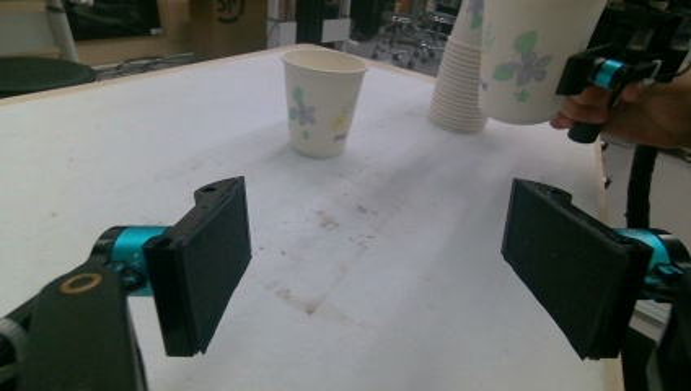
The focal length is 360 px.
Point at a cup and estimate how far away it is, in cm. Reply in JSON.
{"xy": [325, 72], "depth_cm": 27.0}
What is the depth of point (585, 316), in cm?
7.2
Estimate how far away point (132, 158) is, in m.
0.284
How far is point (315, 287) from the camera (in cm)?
20.0
